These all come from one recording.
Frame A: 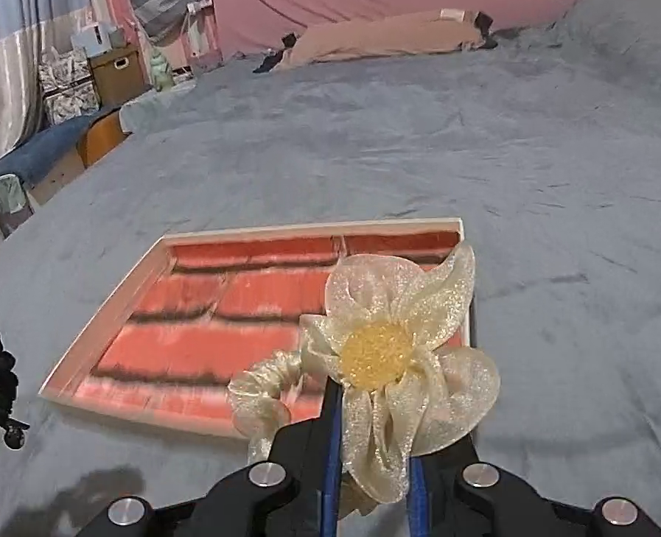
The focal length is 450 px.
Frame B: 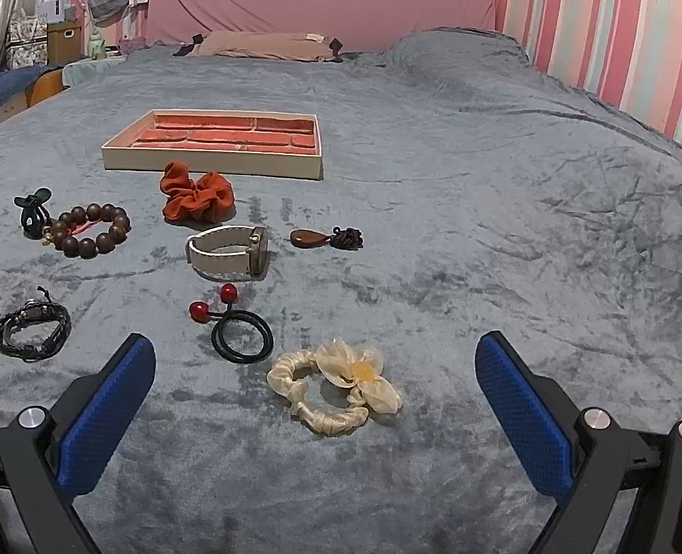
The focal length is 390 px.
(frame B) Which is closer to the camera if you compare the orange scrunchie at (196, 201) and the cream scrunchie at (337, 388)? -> the cream scrunchie
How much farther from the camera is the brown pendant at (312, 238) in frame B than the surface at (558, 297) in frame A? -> 6 cm
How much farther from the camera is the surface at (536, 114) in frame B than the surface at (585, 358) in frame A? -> 46 cm
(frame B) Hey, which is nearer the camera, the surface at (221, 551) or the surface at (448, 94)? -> the surface at (221, 551)
